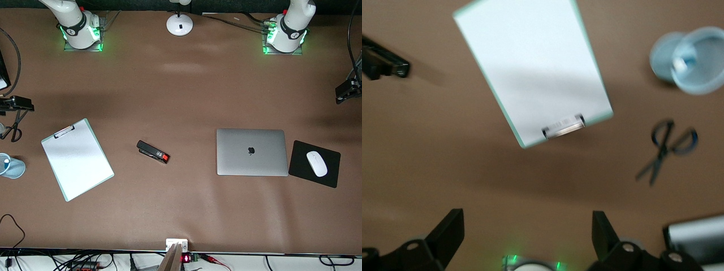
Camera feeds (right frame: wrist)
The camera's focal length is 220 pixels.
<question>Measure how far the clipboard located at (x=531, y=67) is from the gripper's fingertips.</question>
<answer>348 millimeters</answer>
